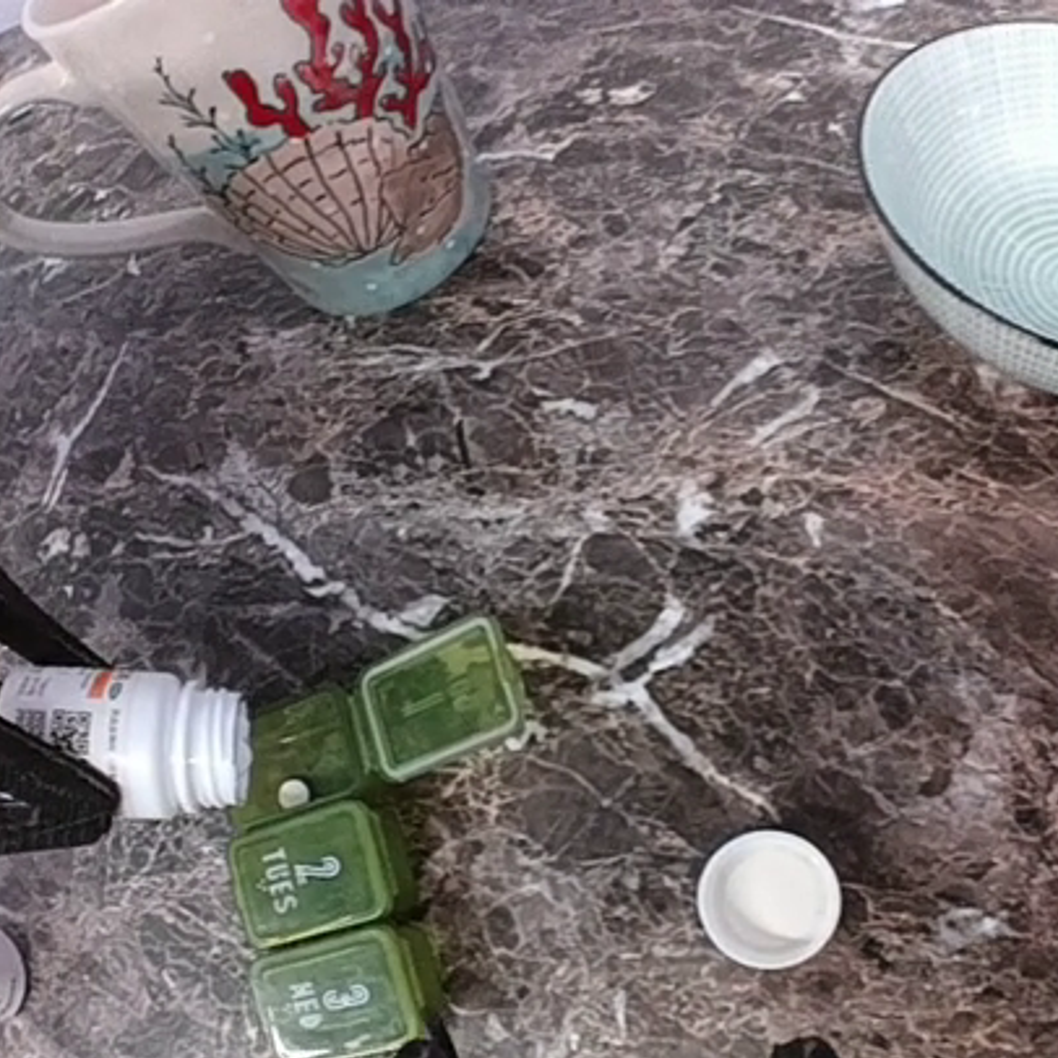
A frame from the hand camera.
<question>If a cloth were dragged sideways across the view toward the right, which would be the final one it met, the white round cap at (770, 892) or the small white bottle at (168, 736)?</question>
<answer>the white round cap</answer>
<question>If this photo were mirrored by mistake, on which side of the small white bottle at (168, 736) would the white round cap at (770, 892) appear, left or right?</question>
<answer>left</answer>
